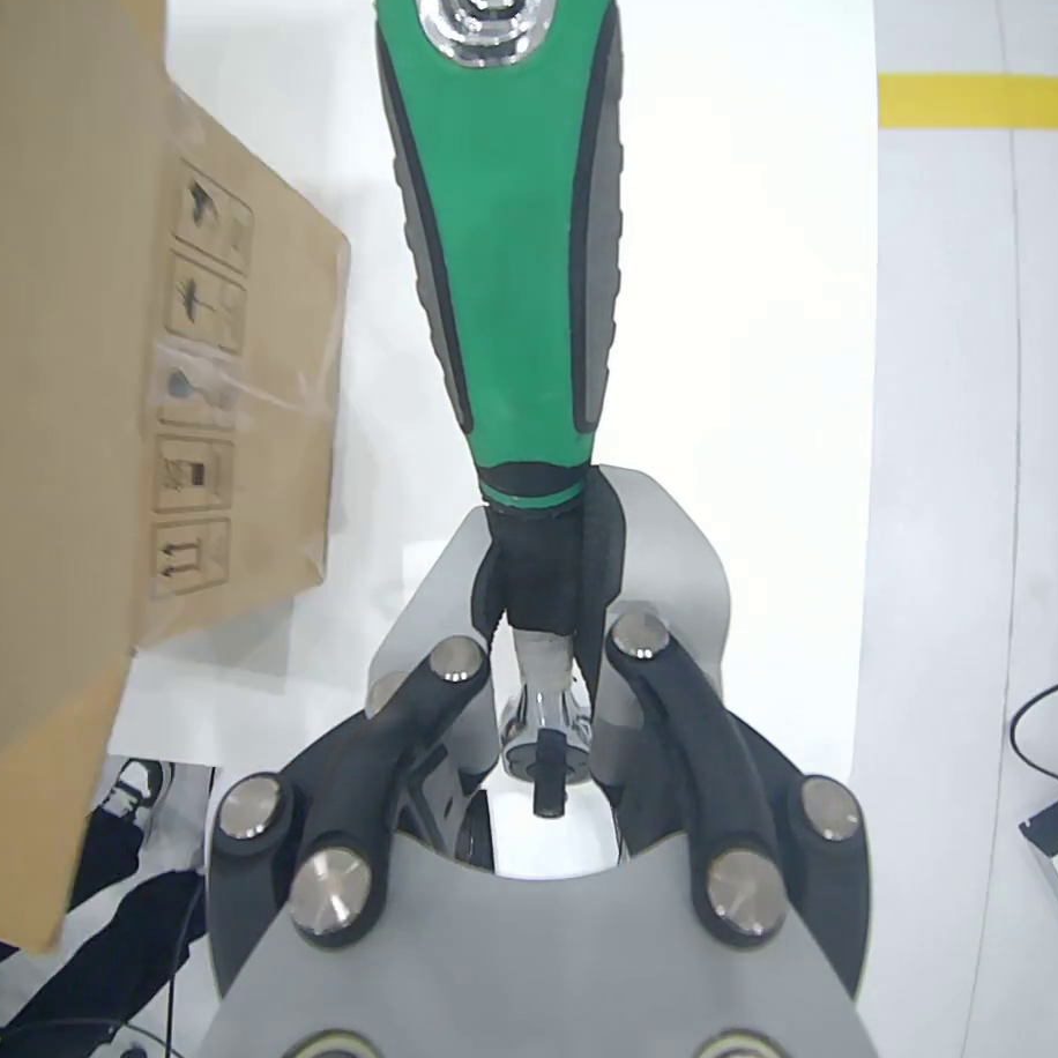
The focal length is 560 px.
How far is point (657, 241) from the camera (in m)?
0.359
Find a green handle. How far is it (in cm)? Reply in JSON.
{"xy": [507, 140], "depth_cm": 6.0}
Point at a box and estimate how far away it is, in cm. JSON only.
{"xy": [91, 313], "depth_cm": 17.7}
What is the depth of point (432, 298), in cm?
7.5
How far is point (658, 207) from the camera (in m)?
0.357
